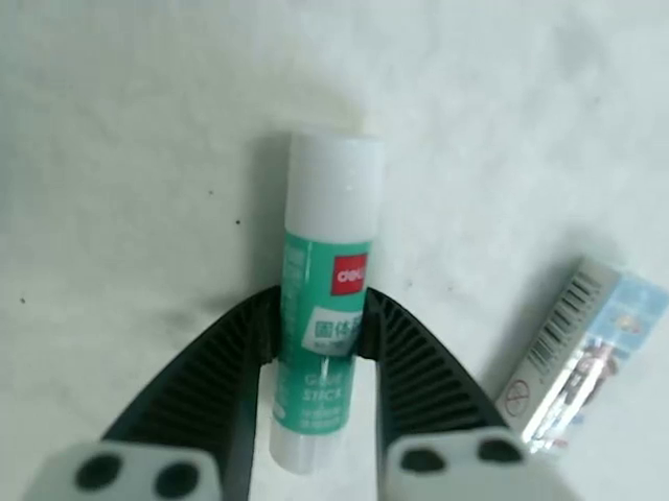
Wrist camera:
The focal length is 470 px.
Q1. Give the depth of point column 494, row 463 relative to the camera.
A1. 0.076 meters, roughly.

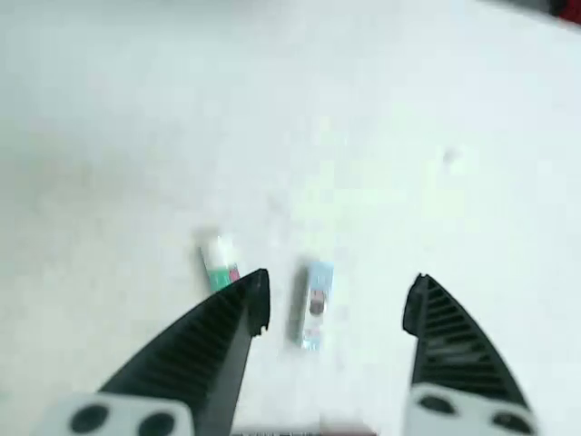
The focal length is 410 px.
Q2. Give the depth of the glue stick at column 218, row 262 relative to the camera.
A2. 0.334 meters, roughly.

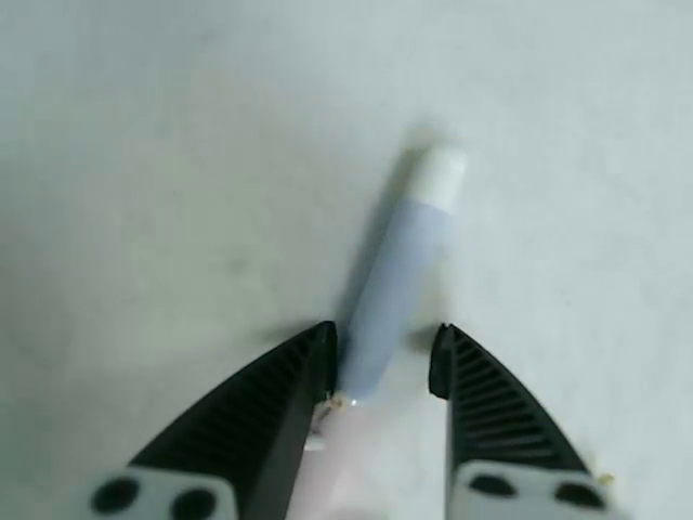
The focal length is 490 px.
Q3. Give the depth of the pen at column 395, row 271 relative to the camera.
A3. 0.132 meters, roughly.

